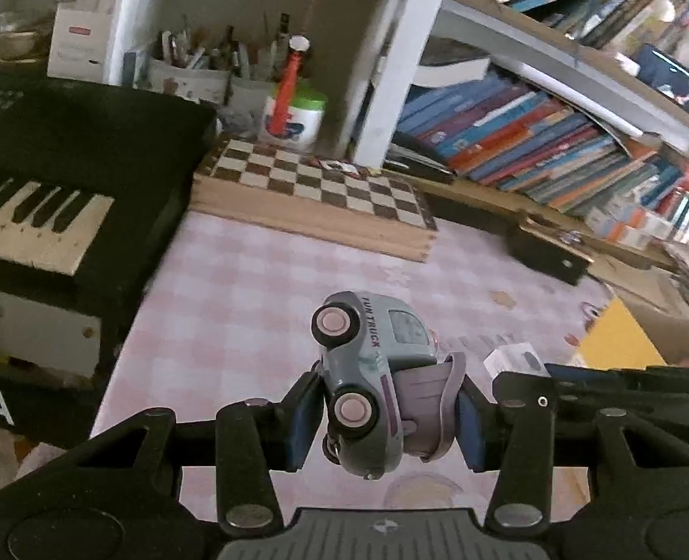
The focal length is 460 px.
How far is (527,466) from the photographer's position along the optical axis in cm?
7.1

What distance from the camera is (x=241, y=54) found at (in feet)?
2.273

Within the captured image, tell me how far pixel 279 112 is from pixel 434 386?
541mm

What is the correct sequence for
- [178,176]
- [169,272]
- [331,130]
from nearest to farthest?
[169,272]
[178,176]
[331,130]

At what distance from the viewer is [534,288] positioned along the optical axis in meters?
0.589

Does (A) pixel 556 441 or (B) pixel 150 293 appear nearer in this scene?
(A) pixel 556 441

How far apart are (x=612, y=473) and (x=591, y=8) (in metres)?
0.770

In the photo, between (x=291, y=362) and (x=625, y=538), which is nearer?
(x=625, y=538)

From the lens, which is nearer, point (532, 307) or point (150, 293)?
point (150, 293)

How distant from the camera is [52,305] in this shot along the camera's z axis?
0.354 meters

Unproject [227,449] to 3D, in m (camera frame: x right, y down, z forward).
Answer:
(-0.023, 0.032, 0.082)

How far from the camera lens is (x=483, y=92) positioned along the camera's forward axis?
2.143 ft

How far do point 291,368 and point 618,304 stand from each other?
294 mm

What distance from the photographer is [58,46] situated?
0.569 metres

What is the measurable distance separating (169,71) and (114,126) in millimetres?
214

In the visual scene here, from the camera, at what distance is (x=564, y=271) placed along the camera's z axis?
0.622m

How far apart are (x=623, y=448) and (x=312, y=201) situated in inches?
17.80

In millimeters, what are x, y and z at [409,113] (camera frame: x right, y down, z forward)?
(98, -259, 673)

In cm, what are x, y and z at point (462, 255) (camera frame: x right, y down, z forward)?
(15.8, -3.2, 60.1)

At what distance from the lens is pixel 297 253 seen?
489 mm

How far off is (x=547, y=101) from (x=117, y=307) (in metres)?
0.686

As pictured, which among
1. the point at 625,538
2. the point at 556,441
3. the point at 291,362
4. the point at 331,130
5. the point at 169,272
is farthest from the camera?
the point at 331,130

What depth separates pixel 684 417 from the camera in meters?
0.121
